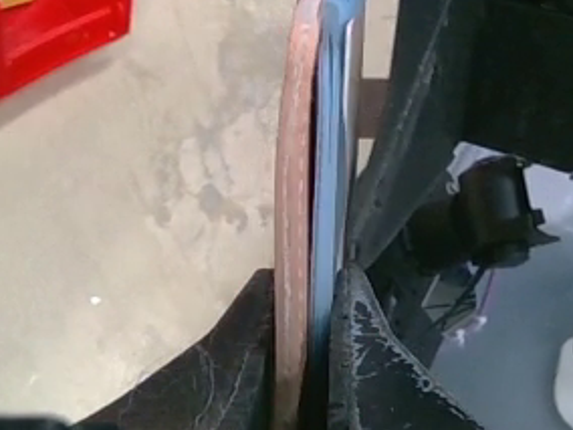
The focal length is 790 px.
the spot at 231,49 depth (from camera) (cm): 65
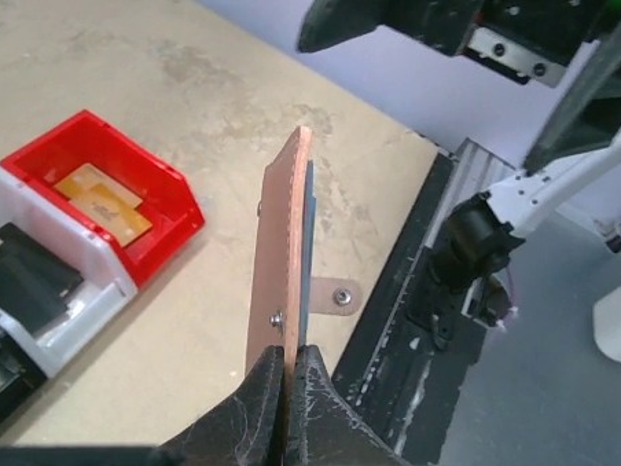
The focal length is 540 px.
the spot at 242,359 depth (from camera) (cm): 59
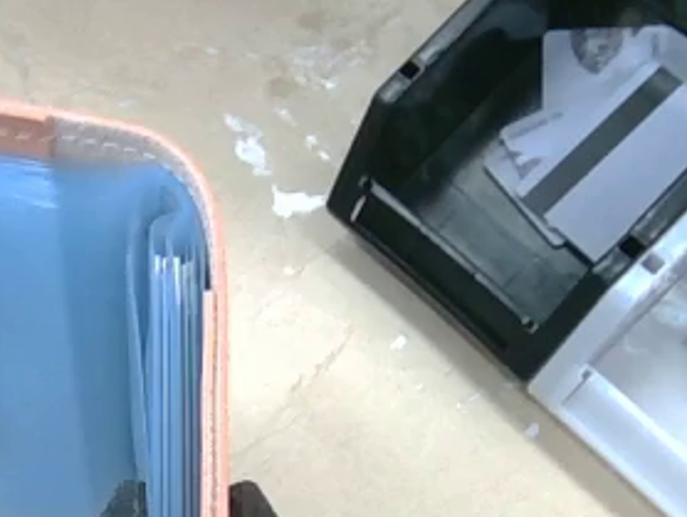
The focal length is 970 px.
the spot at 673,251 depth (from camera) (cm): 38
